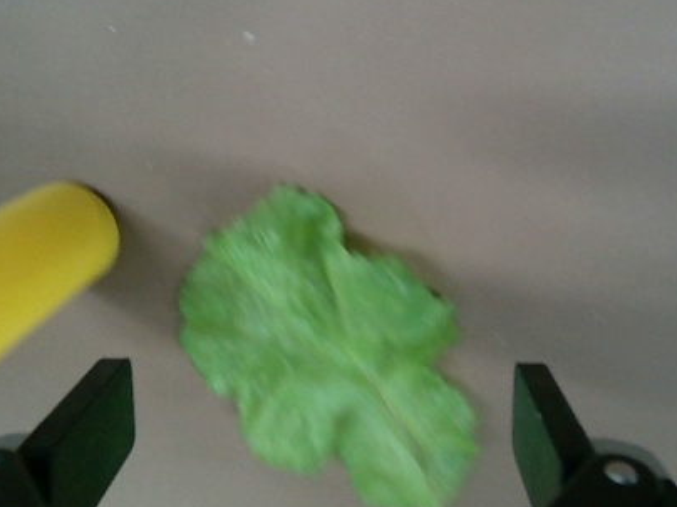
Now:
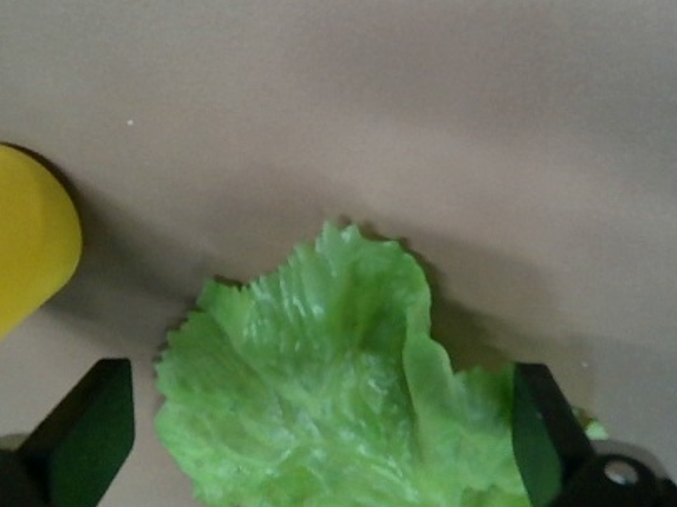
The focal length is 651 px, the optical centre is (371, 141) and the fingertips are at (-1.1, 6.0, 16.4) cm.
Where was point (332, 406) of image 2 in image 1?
[289, 303]
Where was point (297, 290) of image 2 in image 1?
[261, 225]
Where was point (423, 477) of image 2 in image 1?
[346, 345]
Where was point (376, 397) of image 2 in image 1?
[313, 293]
